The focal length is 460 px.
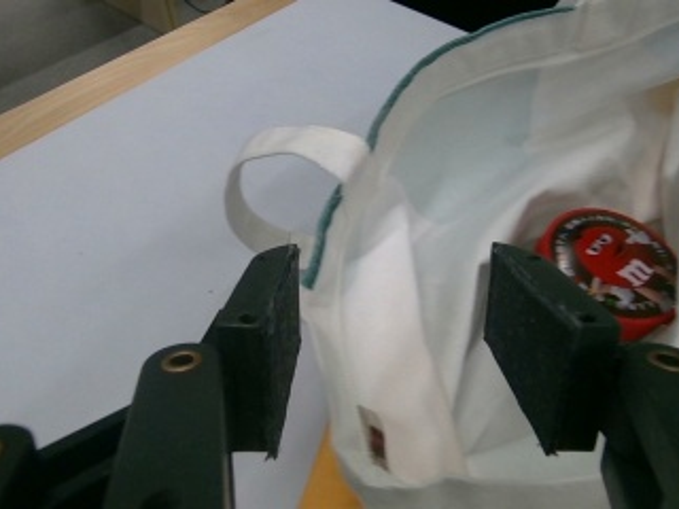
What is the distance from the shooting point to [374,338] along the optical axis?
196 mm

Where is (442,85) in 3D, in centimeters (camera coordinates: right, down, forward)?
(5.2, -8.5, 23.0)

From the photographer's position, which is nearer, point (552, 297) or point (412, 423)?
point (552, 297)

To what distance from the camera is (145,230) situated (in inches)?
11.77

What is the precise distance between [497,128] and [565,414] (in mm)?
227

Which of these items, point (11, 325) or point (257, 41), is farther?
point (257, 41)

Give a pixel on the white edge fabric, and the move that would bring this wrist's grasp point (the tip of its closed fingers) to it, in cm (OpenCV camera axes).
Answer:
(363, 308), offset (-0.1, 1.8, 9.2)

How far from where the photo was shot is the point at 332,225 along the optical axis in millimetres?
180

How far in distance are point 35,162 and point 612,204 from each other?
15.12 inches

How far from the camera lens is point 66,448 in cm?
6.2

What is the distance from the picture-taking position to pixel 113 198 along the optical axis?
0.314 m

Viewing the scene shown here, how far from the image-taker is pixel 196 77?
0.398 meters

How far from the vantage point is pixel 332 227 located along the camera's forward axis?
18.0 centimetres

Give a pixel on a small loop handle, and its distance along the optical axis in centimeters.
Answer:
(283, 177), 33.2 centimeters

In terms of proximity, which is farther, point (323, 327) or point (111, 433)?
point (323, 327)

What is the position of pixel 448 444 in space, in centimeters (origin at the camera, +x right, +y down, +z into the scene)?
(4.2, 7.3, 17.7)

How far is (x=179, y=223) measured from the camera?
303mm

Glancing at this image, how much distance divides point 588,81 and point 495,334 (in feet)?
0.758

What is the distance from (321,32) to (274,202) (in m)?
0.226
